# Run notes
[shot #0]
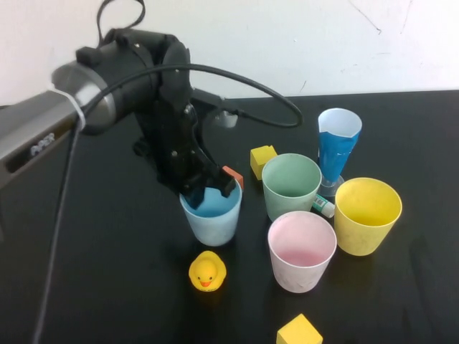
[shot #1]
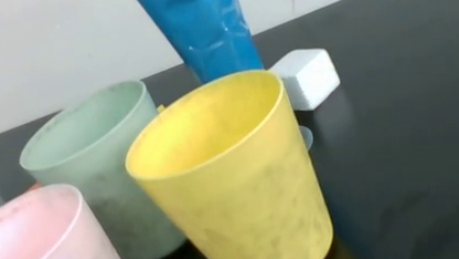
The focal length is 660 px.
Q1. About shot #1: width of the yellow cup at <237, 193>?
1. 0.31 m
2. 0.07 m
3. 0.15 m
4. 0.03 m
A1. 2. 0.07 m

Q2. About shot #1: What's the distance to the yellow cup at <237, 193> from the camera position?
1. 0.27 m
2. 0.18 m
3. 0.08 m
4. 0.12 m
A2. 1. 0.27 m

